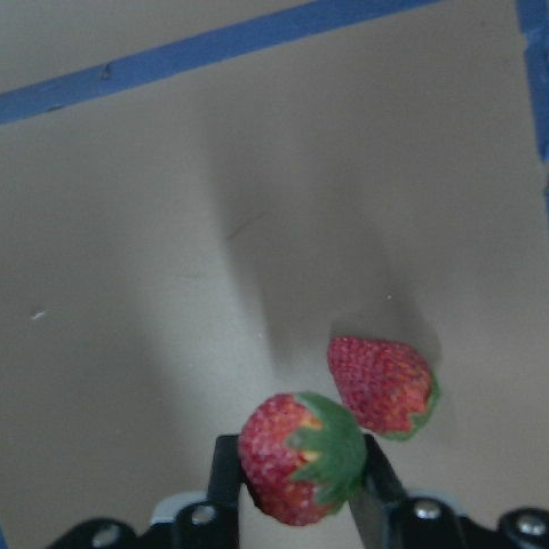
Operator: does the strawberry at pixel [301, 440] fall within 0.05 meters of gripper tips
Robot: yes
